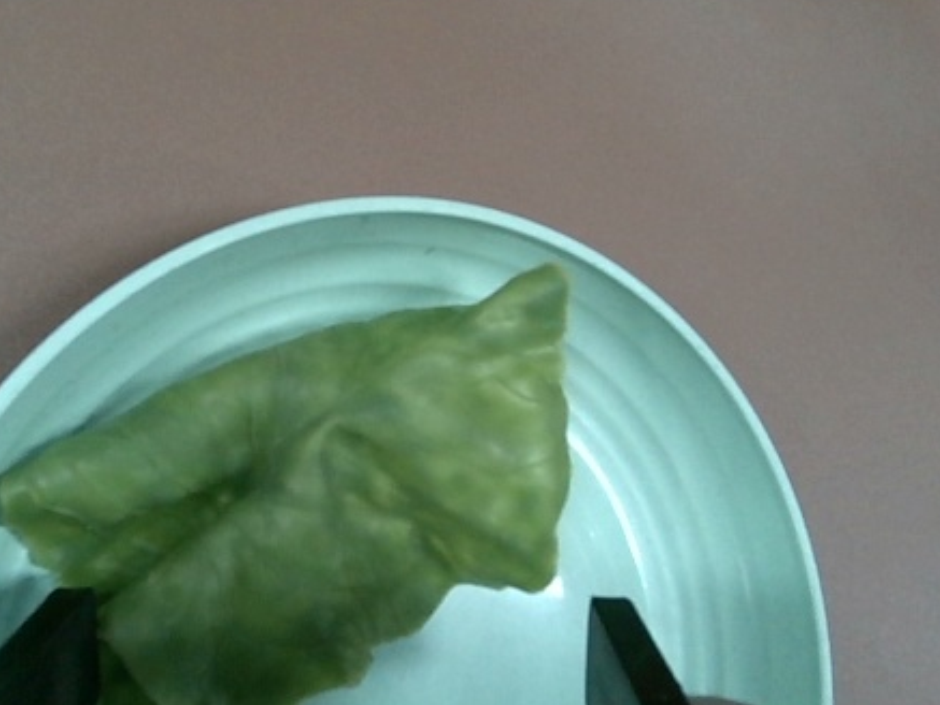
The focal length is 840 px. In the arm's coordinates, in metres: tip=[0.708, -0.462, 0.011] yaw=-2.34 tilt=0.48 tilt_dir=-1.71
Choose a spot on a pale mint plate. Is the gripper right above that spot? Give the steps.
Pale mint plate: pixel (713, 504)
Where the gripper would land: (343, 635)
Offset right in the image ~ 0.093 m
Offset up in the image ~ 0.023 m
Image right, in the arm's axes = (cos(yaw), sin(yaw)) = (cos(-2.34), sin(-2.34)) = (-0.696, -0.718)
Image up, in the arm's axes = (-sin(yaw), cos(yaw)) = (0.718, -0.696)
Move = offset right * image right + offset up * image up = 0.093 * (-0.696, -0.718) + 0.023 * (0.718, -0.696) = (-0.048, -0.083) m
Target = tip + move = (0.708, -0.462) + (-0.048, -0.083) = (0.660, -0.545) m
Length of the move = sqrt((-0.048)**2 + (-0.083)**2) = 0.096 m
Lined up (within 0.02 m)? 0.096 >= 0.02, so no
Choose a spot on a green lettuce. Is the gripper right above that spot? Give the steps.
Green lettuce: pixel (328, 504)
Where the gripper would land: (343, 635)
Offset right in the image ~ -0.007 m
Offset up in the image ~ 0.026 m
Image right, in the arm's axes = (cos(yaw), sin(yaw)) = (cos(-2.34), sin(-2.34)) = (-0.696, -0.718)
Image up, in the arm's axes = (-sin(yaw), cos(yaw)) = (0.718, -0.696)
Move = offset right * image right + offset up * image up = -0.007 * (-0.696, -0.718) + 0.026 * (0.718, -0.696) = (0.024, -0.013) m
Target = tip + move = (0.708, -0.462) + (0.024, -0.013) = (0.732, -0.475) m
Length of the move = sqrt(0.024**2 + (-0.013)**2) = 0.027 m
Lined up (within 0.02 m)? 0.027 >= 0.02, so no
